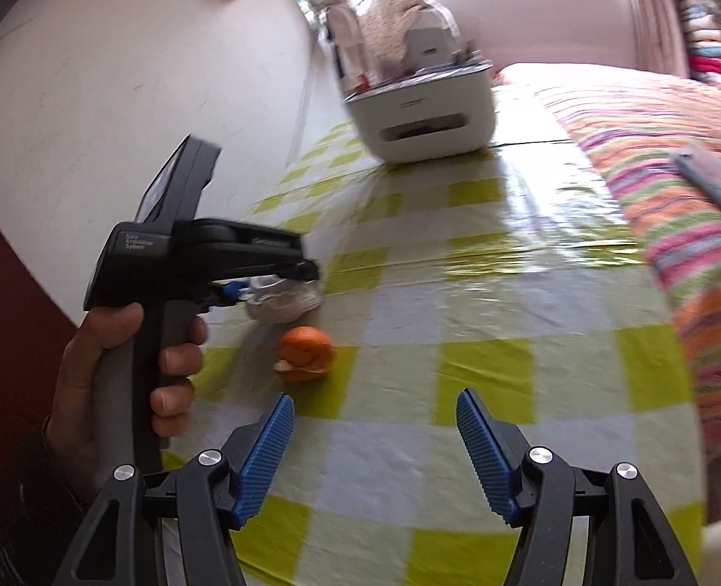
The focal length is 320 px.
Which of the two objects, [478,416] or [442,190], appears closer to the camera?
[478,416]

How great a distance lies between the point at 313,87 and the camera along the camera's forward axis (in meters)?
1.157

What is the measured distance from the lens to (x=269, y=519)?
5.61 inches

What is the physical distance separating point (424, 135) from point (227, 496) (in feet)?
1.332

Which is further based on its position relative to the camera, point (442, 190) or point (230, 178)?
point (230, 178)

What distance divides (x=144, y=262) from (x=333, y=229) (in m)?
0.248

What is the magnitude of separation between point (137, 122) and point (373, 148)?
58.1 centimetres

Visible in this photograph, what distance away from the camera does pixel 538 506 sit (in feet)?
0.165

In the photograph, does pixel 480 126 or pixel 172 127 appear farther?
pixel 172 127

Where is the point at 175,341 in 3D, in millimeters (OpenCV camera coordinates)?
(-104, 25, 155)

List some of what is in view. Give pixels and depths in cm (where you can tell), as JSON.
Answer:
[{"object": "striped blanket", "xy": [684, 169]}, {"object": "tablecloth", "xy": [478, 299], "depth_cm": 20.5}, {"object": "white cap", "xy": [287, 299], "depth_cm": 24.3}, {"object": "white plastic box", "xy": [426, 114], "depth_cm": 33.6}, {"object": "orange peel", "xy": [305, 358], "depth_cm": 19.3}]

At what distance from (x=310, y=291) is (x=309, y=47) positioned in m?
1.437

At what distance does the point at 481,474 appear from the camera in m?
0.082

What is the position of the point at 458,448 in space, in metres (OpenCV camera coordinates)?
(0.049, 0.078, 0.139)

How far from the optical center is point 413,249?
0.896ft

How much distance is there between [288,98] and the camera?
3.310 feet

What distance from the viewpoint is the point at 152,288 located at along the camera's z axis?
0.140 m

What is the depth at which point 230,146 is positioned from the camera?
0.780m
